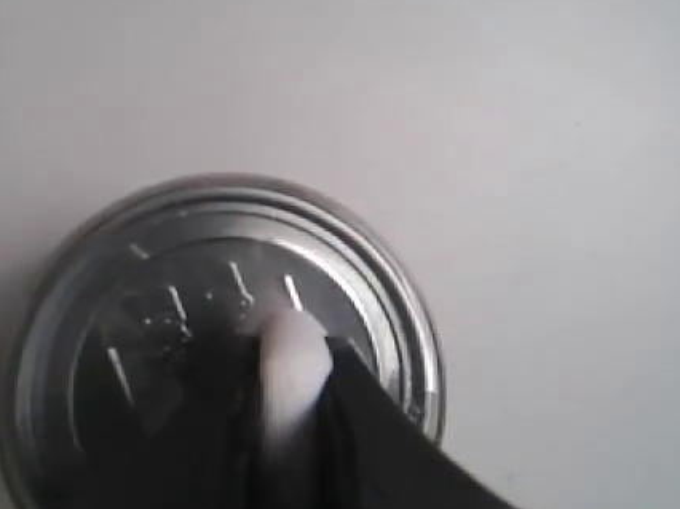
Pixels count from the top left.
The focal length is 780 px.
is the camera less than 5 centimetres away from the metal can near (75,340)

No.

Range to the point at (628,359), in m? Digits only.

0.276

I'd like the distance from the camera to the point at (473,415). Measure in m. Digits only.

0.265

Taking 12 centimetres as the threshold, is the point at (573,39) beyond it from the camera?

Yes.

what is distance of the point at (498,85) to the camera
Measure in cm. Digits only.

26.5

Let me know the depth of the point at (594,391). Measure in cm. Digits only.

27.4

